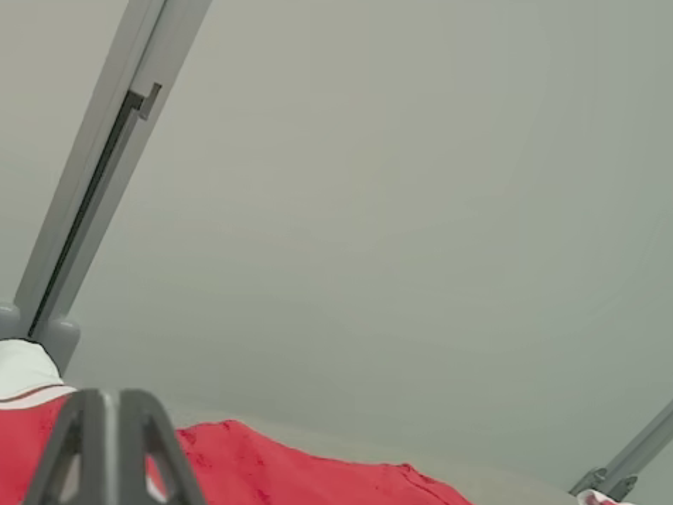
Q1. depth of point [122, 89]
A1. 64.3 cm

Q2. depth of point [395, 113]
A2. 78.8 cm

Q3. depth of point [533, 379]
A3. 107.2 cm

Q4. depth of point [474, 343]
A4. 98.9 cm

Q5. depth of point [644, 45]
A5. 88.5 cm

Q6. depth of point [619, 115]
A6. 91.6 cm

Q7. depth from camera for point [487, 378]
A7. 103.1 cm

